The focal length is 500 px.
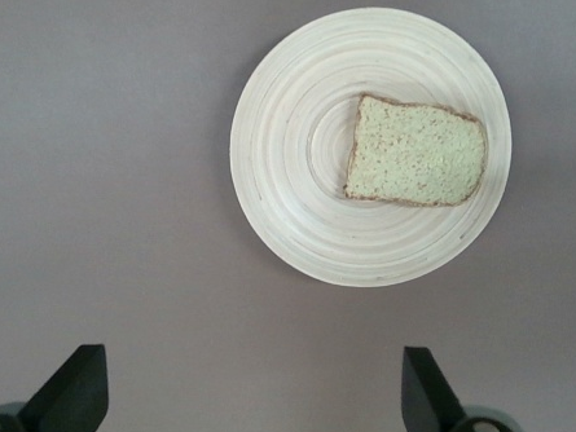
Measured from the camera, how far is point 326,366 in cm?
63.6

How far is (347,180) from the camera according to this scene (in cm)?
55.7

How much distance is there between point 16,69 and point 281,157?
12.30 inches

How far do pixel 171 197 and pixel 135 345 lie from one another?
194mm

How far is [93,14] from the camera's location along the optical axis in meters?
0.534

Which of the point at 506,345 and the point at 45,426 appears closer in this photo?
the point at 45,426

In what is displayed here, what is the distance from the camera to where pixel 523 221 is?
59.5 cm

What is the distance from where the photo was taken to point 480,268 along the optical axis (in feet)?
1.998

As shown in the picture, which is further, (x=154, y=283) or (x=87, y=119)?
(x=154, y=283)

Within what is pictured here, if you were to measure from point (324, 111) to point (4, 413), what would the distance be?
1.564 ft

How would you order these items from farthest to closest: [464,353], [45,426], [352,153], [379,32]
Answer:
1. [464,353]
2. [352,153]
3. [379,32]
4. [45,426]

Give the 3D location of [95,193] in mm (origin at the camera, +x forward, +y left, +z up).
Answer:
(581, 224, 27)

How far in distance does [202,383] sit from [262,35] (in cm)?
42.7

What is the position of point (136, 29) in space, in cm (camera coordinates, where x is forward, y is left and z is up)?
(53.8, 16.7, 20.6)

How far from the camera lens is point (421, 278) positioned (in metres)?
0.613

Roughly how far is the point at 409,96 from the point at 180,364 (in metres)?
0.422

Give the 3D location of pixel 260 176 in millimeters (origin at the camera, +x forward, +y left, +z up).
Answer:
(554, 30, 44)

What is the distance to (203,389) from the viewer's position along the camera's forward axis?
0.641 m

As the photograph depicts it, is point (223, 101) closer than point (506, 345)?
Yes

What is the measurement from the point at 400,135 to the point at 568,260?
0.267 meters

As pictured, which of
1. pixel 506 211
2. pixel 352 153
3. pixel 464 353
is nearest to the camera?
pixel 352 153

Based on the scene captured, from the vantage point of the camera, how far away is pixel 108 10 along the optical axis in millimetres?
533

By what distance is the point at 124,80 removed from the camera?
55.1cm
